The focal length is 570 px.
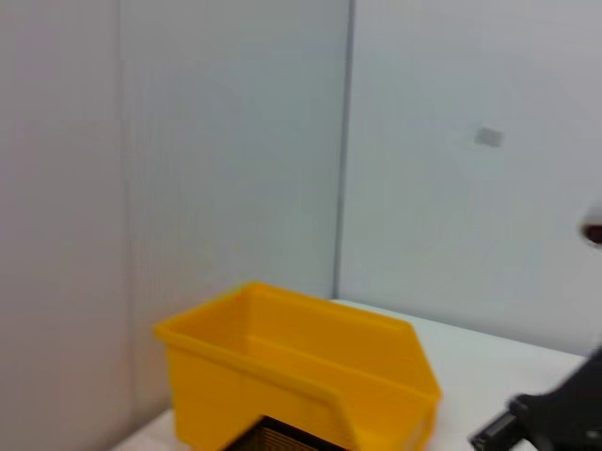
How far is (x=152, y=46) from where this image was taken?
500 mm

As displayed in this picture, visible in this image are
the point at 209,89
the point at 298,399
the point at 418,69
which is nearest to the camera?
the point at 298,399

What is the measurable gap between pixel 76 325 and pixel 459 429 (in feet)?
1.215

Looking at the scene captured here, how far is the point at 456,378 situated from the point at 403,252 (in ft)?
0.706

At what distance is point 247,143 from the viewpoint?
63.3cm

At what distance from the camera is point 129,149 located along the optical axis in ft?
1.632

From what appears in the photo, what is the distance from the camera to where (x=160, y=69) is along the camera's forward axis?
51.2 centimetres

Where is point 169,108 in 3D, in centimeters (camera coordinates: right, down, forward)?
(-11.4, -11.0, 52.8)

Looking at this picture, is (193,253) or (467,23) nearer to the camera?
(193,253)

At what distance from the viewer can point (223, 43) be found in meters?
0.574

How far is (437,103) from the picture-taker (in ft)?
2.462

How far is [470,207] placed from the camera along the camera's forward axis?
0.761 meters

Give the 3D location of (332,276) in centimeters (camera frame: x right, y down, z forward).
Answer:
(5.9, 7.5, 87.3)

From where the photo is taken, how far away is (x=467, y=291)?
789 mm

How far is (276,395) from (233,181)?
10.29 inches

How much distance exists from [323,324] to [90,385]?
0.715 ft

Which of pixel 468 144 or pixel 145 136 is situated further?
pixel 468 144

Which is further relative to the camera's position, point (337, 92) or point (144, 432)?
point (337, 92)

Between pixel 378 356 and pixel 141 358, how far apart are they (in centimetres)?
22.7

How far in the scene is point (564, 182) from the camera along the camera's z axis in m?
0.702

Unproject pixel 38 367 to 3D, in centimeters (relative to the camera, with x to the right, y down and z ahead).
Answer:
(-20.4, 11.2, 46.1)

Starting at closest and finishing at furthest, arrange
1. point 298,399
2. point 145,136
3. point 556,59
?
point 298,399 < point 145,136 < point 556,59

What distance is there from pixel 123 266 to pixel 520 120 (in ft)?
1.643
